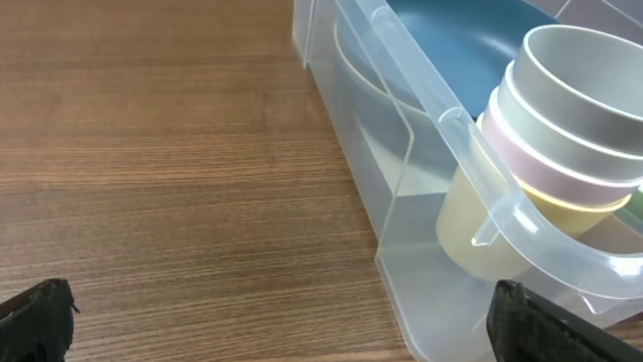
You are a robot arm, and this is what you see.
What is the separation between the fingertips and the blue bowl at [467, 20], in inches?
15.2
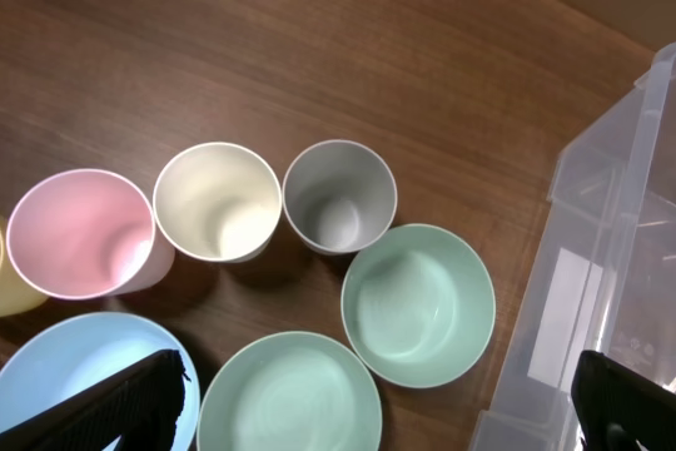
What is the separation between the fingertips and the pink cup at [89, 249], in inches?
11.2
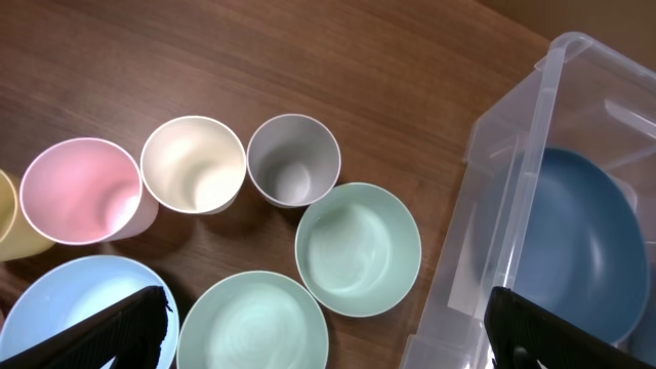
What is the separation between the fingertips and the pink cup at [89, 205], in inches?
11.2
